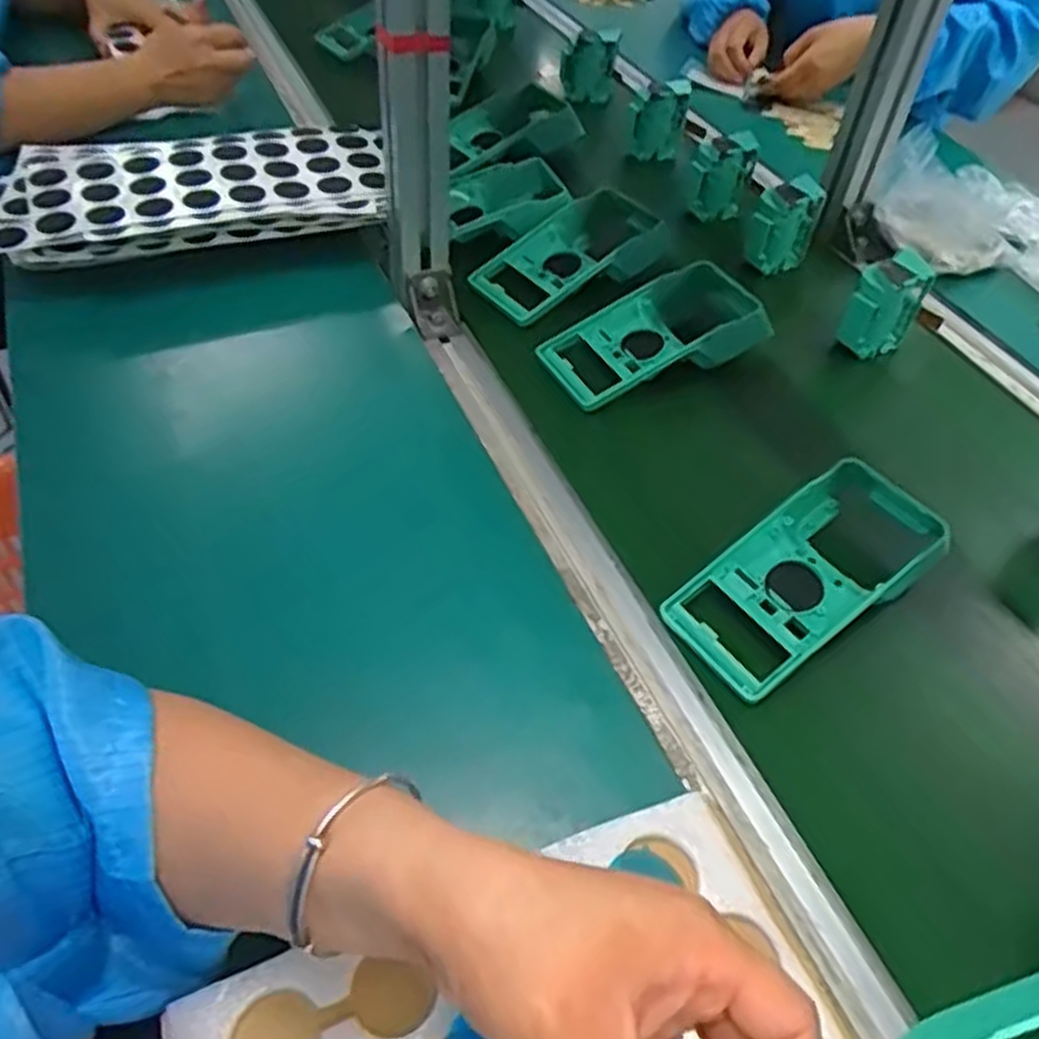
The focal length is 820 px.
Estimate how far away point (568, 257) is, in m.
0.716
